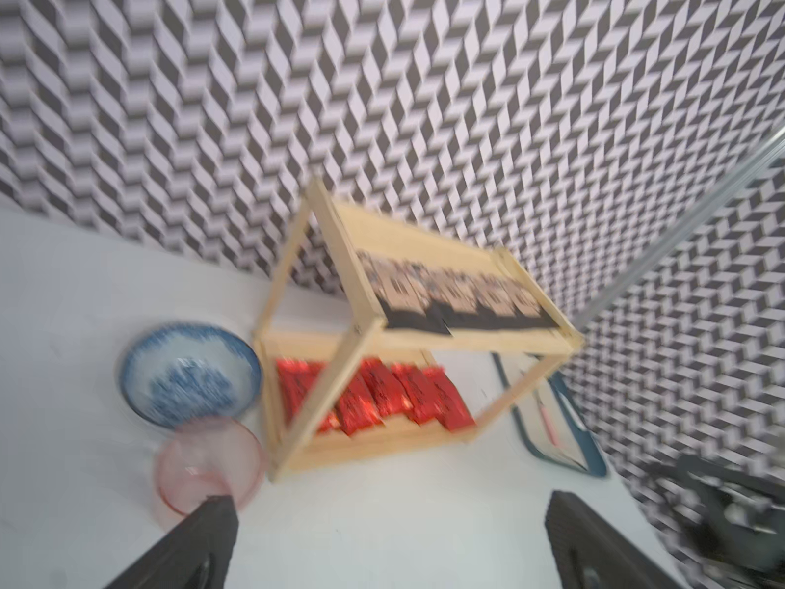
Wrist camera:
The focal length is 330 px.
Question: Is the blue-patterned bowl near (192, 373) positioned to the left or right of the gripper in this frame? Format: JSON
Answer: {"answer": "left"}

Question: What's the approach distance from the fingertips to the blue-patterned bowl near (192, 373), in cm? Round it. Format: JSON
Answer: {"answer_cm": 23}

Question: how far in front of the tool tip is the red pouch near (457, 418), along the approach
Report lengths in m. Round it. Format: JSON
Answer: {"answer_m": 0.31}

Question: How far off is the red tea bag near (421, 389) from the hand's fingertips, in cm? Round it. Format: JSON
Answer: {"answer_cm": 40}

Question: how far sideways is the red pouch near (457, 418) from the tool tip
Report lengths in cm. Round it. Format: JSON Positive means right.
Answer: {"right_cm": 12}

